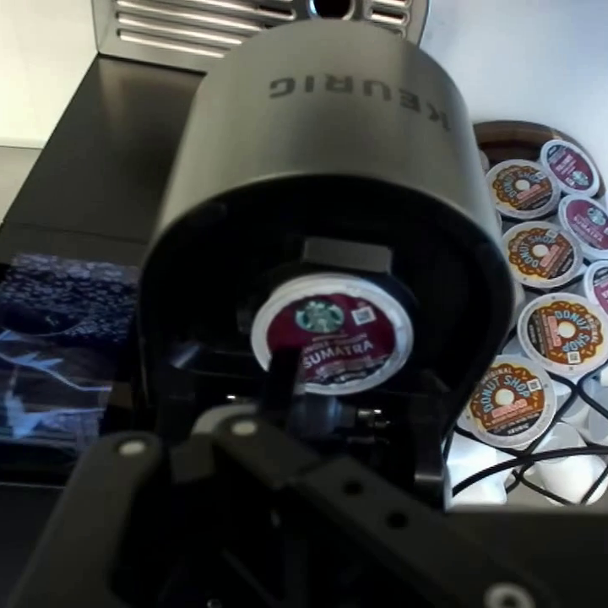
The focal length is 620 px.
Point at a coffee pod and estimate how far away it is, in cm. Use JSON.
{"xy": [347, 329], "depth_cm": 19.0}
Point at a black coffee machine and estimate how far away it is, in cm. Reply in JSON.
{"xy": [330, 111], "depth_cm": 17.6}
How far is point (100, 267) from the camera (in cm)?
27.7
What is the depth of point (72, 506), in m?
0.092
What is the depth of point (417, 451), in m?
0.238
